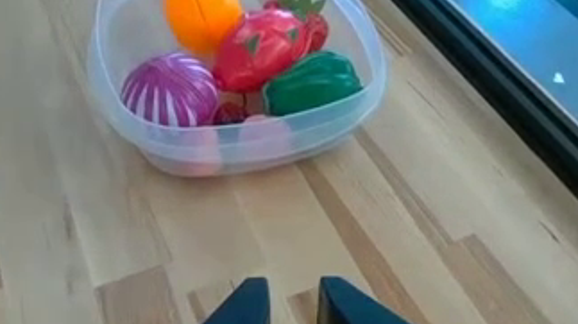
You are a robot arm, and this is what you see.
<question>How much jaw opening does the red tomato at (x=263, y=45) require?</question>
<answer>36mm</answer>
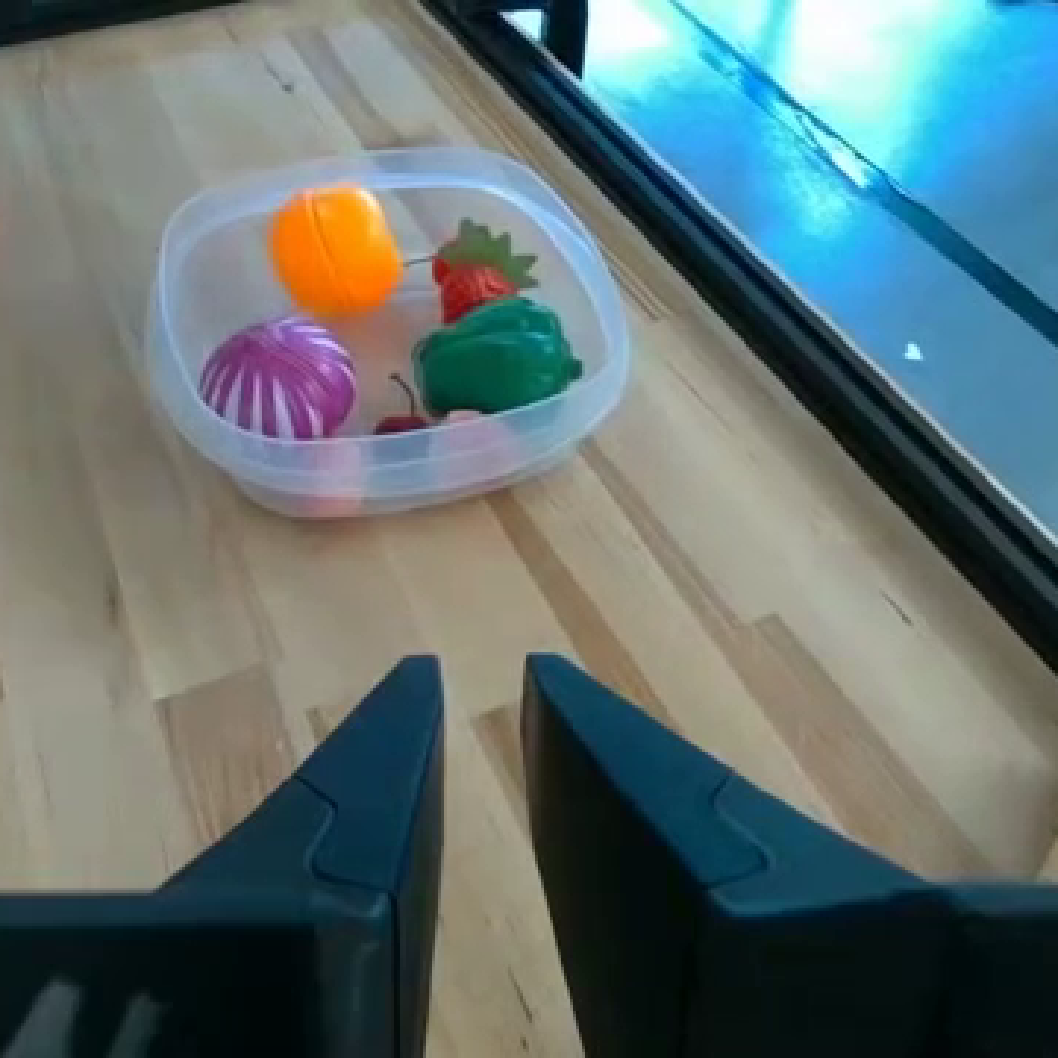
<question>How much jaw opening does the orange toy fruit at (x=330, y=236) require?</question>
<answer>48mm</answer>
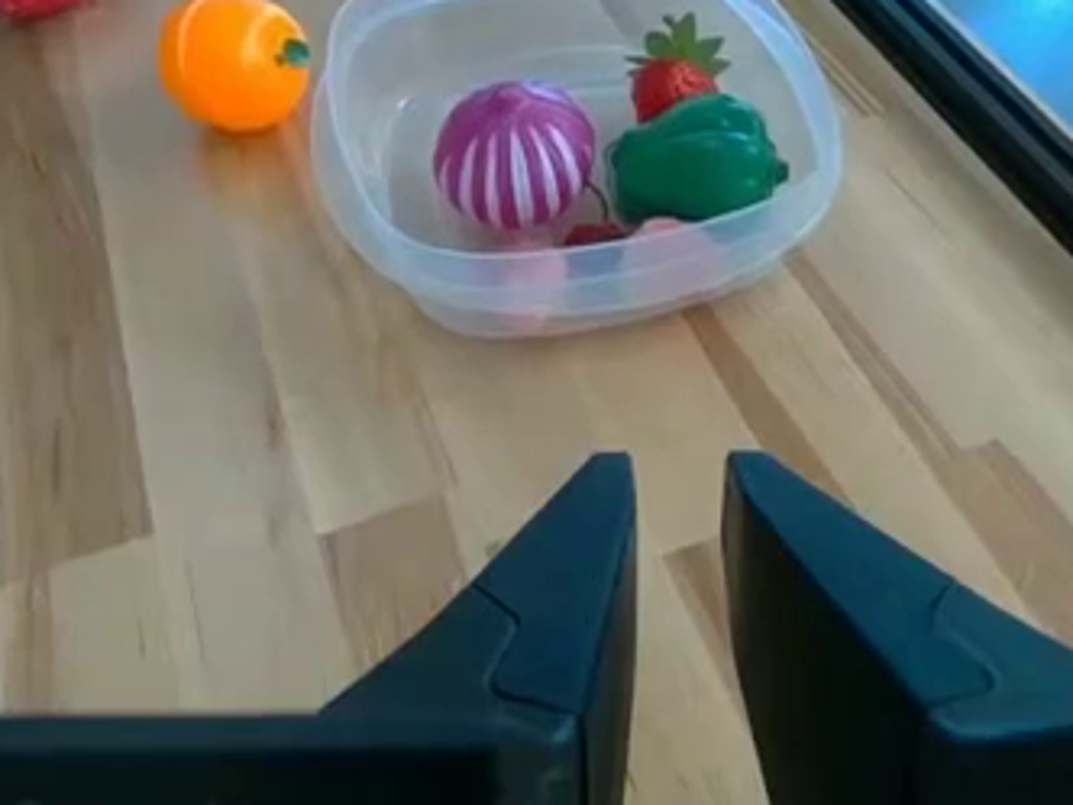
<question>How much jaw opening does the magenta striped bulb require?</question>
<answer>51mm</answer>
